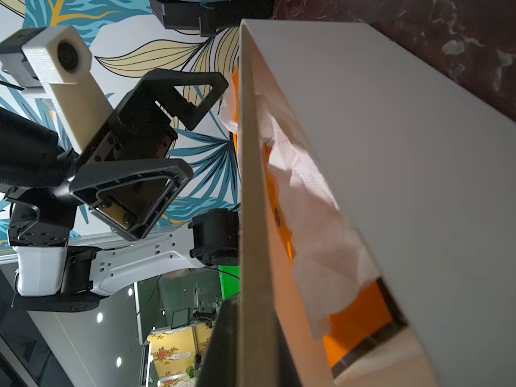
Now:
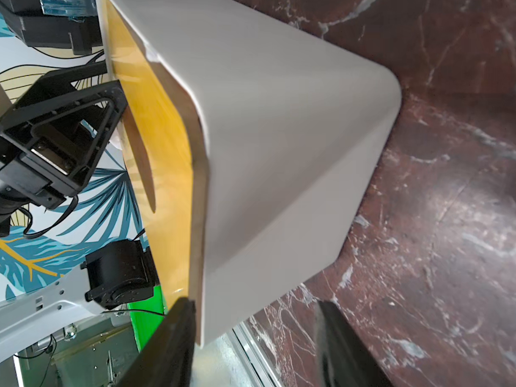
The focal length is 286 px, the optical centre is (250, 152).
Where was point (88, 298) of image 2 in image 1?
[192, 255]
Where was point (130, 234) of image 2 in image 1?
[227, 199]
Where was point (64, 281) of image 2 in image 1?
[175, 235]
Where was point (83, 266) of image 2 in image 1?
[190, 226]
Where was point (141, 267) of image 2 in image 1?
[235, 238]
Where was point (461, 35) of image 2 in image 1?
out of view
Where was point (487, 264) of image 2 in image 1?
out of view
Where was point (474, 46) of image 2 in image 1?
out of view
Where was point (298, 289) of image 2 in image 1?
hidden
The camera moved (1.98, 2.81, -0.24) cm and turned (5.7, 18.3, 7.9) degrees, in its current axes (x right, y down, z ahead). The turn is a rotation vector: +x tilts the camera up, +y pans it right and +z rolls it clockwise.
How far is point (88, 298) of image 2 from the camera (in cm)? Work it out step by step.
Match in image 1: (192, 255)
Lens distortion: small, but non-square pixels can throw off triangulation
Depth ~ 40.2 cm
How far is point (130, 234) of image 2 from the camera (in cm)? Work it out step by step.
Match in image 1: (227, 199)
Lens distortion: small, but non-square pixels can throw off triangulation
Depth ~ 79.1 cm
